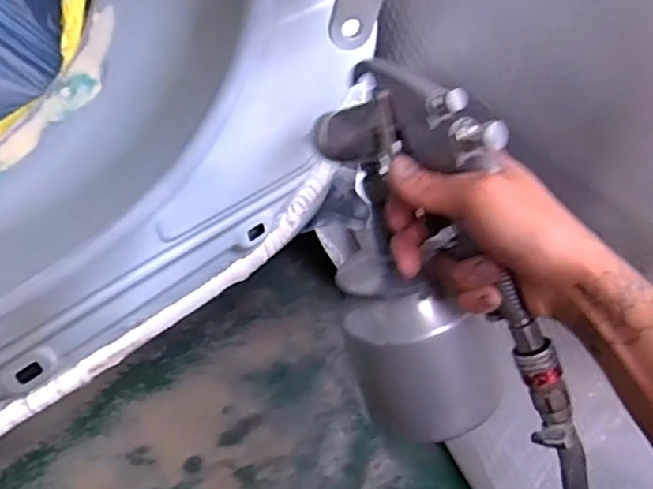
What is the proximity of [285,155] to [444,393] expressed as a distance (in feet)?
0.68

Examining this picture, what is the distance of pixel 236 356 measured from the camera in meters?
0.84

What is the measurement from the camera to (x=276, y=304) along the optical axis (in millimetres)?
894

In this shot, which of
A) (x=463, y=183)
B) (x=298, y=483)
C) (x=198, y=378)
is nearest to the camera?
(x=463, y=183)

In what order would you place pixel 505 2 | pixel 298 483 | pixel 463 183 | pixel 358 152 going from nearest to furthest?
pixel 463 183
pixel 358 152
pixel 505 2
pixel 298 483

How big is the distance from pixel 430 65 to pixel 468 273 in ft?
1.07

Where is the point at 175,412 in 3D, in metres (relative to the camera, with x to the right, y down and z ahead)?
(-0.181, 0.202, 0.767)

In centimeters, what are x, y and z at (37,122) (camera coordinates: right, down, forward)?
(-18.4, -7.8, 41.1)

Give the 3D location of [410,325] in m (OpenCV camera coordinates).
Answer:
(0.055, 0.053, 0.412)

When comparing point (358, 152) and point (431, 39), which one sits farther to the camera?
point (431, 39)

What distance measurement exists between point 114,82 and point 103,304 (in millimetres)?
149

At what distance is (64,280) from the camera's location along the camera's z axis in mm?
396

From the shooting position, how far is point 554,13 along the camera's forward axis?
1.773 feet

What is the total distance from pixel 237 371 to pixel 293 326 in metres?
0.10

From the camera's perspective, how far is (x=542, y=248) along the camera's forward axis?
0.31 metres

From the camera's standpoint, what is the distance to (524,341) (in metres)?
0.36

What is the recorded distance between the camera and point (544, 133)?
1.945 ft

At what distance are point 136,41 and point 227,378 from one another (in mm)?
495

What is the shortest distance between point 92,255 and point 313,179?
0.19 meters

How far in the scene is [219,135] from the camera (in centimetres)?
41.6

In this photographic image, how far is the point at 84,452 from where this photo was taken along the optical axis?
0.73 meters

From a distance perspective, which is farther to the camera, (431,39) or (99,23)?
(431,39)

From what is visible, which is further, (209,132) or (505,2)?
(505,2)
